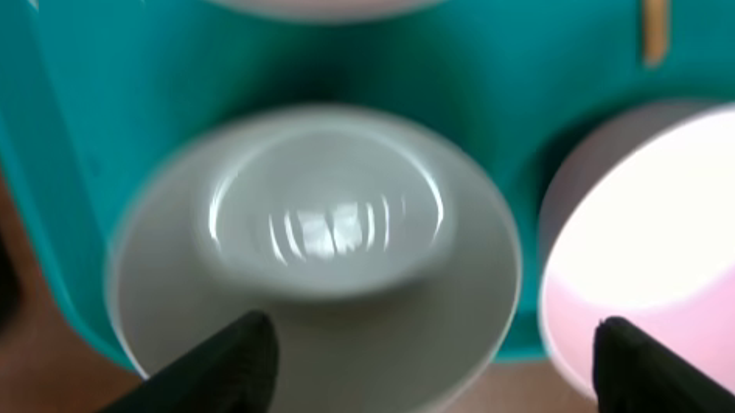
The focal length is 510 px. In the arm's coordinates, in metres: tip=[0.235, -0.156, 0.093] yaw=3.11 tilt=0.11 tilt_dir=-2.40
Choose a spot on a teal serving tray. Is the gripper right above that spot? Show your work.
Teal serving tray: at (114, 65)
Going straight down, the gripper lands at: (415, 152)
Gap right in the picture: about -0.102 m
Gap up in the picture: about 0.033 m
Picture right, in the arm's axes = (cos(yaw), sin(yaw)) = (cos(3.11), sin(3.11)) = (-1.000, 0.032)
Picture up, in the arm's axes = (-sin(yaw), cos(yaw)) = (-0.032, -1.000)
Move = gap right * picture right + gap up * picture up = -0.102 * (-1.000, 0.032) + 0.033 * (-0.032, -1.000) = (0.101, -0.036) m
Goal = tip + move = (0.235, -0.156) + (0.101, -0.036) = (0.336, -0.192) m
Length of the move = sqrt(0.101^2 + (-0.036)^2) = 0.107 m
Lined up (within 0.02 m)? 0.107 >= 0.02, so no
